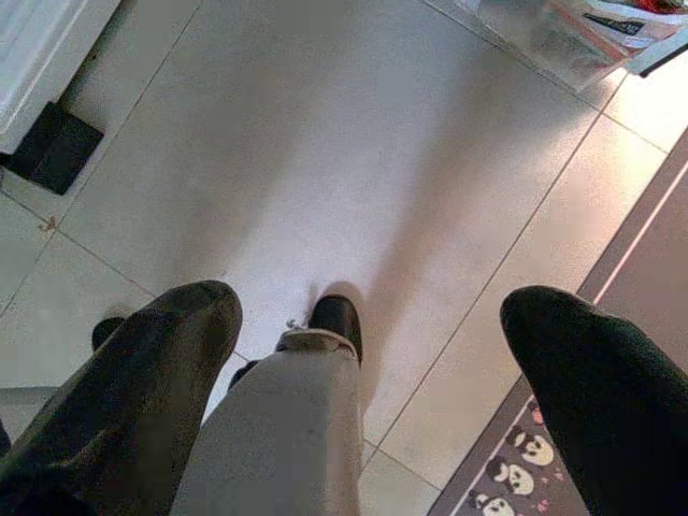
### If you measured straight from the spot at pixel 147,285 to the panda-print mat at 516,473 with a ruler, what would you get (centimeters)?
59.2 cm

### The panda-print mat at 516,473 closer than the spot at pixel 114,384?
no

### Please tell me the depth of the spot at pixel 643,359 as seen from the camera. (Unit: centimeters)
6.7 cm

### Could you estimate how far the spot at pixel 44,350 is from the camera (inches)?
25.1 in

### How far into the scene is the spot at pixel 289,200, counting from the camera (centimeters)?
60.7 cm

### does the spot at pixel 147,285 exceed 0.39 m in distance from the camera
yes

